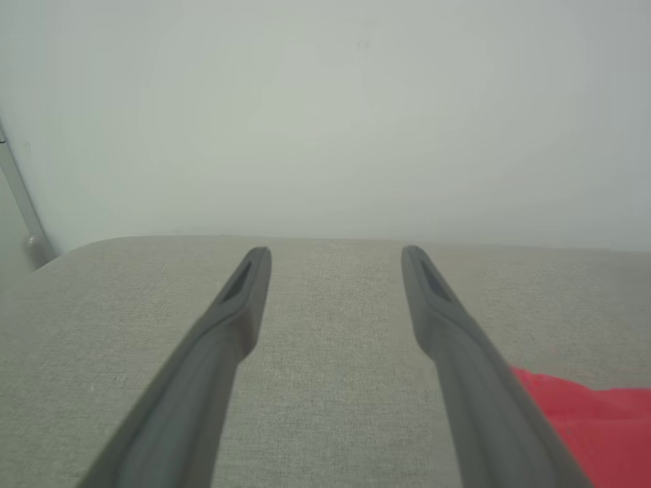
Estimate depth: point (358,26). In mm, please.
493 millimetres.

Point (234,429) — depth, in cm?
22 centimetres.

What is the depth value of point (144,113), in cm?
59 centimetres.

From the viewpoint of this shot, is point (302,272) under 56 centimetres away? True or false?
True.

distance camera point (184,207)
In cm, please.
68 centimetres.

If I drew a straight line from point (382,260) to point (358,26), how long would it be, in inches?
14 inches.

